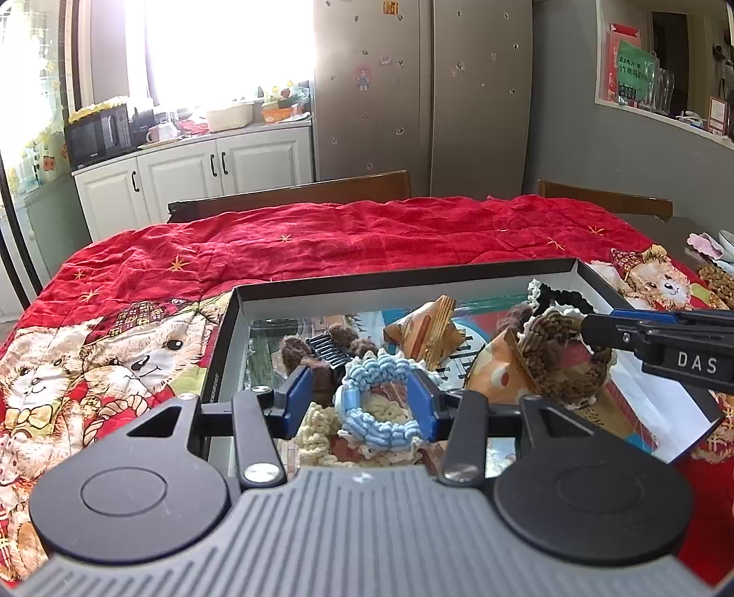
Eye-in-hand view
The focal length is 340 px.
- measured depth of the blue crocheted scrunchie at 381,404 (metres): 0.186
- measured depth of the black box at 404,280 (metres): 0.274
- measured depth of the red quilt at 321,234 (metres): 0.404
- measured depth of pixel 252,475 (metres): 0.059
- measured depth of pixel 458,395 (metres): 0.102
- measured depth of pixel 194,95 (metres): 1.600
